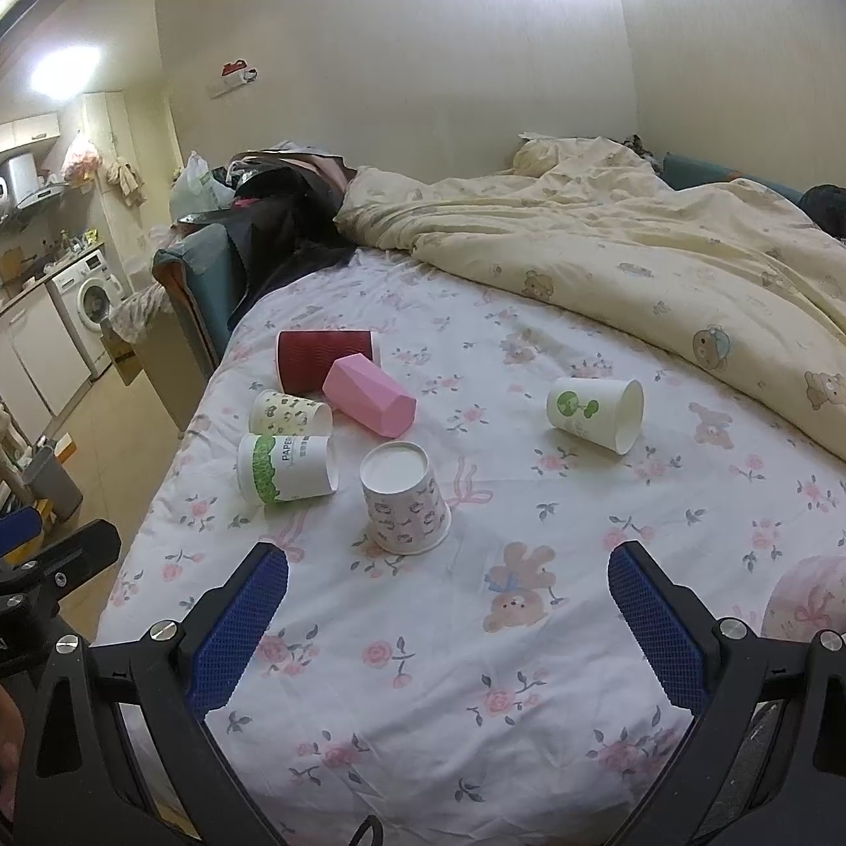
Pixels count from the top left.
### need width of the green-logo cup
In centimeters, please.
About 6.0 cm.

